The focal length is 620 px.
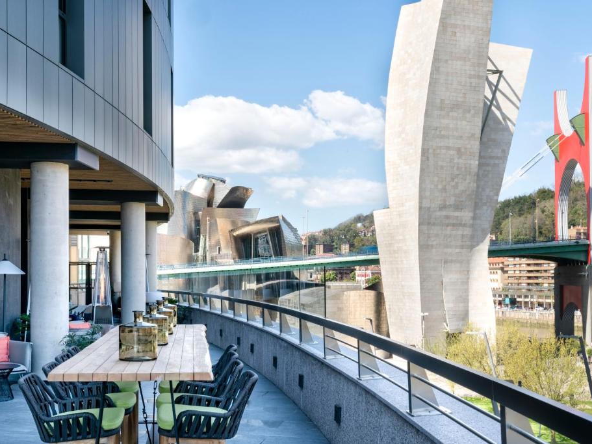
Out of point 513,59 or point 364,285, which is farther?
point 364,285

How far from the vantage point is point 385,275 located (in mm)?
49827

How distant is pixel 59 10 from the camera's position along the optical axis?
10998 mm

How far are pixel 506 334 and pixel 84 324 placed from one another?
39.2 meters

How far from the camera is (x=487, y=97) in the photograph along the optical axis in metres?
53.5

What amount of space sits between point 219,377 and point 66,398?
60.2 inches

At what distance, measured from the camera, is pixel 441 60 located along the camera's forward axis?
1775 inches

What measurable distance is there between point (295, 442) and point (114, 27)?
9790 mm

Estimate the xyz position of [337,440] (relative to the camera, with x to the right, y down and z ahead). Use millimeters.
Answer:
(425, 2231, 6357)

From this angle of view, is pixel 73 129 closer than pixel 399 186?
Yes

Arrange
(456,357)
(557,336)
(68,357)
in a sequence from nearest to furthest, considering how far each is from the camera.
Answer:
(68,357) < (456,357) < (557,336)

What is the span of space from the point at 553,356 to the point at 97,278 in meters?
35.4

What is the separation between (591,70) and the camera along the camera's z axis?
6529 centimetres

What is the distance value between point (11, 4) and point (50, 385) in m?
5.18

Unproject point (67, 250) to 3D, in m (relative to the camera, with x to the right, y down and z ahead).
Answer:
(-4.36, 0.55, 11.93)

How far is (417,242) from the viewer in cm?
4703

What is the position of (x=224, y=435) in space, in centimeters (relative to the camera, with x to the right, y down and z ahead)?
(-57, 170, 497)

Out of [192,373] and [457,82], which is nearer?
[192,373]

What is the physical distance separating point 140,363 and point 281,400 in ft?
13.7

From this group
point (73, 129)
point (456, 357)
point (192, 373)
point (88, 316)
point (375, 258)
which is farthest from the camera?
point (375, 258)

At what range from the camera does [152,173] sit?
1717 centimetres

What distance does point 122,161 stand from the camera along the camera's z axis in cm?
1353

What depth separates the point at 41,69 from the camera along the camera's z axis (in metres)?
9.25
